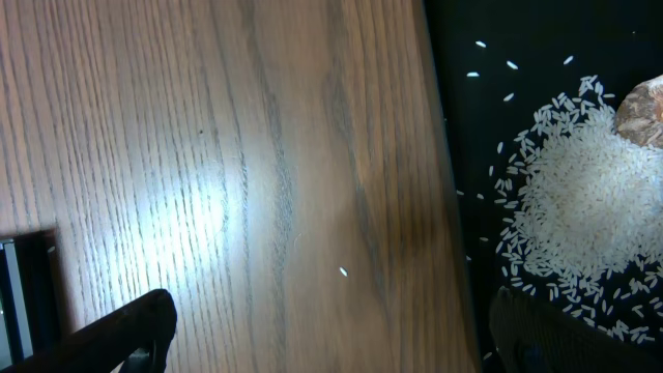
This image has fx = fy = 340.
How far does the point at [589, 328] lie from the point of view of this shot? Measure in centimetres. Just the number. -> 6.7
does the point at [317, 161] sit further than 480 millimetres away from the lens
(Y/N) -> N
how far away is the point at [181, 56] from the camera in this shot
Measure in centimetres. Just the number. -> 19.9
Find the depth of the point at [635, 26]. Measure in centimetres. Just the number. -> 19.1
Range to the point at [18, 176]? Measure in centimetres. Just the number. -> 20.5
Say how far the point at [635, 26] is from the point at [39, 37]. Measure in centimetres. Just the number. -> 35.0
